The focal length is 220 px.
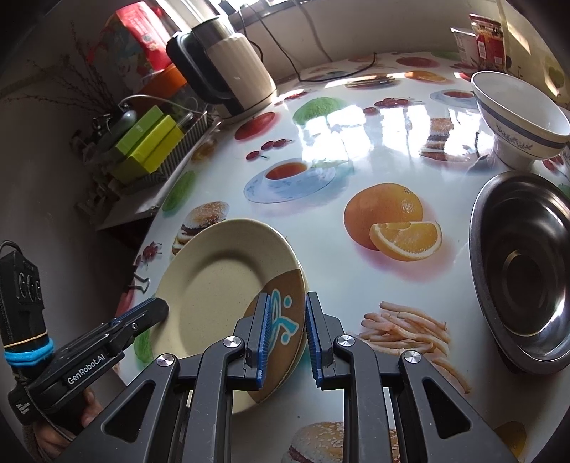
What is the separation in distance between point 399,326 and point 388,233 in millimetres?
68

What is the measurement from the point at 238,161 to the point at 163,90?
401mm

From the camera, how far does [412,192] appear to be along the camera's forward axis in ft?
0.505

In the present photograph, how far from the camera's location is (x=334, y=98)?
0.288 m

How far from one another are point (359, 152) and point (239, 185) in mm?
149

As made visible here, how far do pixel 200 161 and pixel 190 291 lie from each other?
11.43 inches

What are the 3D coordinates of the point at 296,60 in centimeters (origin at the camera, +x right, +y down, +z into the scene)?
(3.3, -51.4, 46.1)

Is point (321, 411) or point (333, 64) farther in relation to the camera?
point (333, 64)

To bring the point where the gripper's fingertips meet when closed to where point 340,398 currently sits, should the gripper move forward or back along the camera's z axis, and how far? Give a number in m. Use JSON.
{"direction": "back", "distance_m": 0.023}

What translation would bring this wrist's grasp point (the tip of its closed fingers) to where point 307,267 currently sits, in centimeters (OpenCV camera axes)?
(1.6, -1.7, 3.5)

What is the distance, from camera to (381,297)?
129 millimetres

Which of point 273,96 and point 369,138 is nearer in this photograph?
point 369,138

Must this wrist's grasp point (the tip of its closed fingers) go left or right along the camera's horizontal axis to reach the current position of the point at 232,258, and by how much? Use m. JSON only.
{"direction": "left", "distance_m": 0.040}

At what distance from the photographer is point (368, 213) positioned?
0.163 m

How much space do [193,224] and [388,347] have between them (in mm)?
256

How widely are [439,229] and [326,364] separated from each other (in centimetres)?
12.6

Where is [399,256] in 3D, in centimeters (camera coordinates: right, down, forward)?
(7.9, 1.0, 13.6)

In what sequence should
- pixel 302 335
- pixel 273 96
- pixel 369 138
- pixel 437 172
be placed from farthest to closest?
pixel 273 96
pixel 369 138
pixel 437 172
pixel 302 335

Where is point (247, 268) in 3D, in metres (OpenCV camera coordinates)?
(-0.026, 0.018, 0.149)

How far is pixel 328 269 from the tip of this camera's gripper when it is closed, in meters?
0.044

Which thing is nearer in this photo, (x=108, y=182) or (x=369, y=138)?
(x=369, y=138)

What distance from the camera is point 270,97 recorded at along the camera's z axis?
38.0 cm

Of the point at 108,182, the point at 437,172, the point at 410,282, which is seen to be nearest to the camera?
the point at 410,282

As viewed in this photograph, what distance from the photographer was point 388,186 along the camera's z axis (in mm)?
167

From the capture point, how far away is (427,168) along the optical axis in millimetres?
157

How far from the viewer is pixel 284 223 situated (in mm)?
198

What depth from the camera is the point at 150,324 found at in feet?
0.464
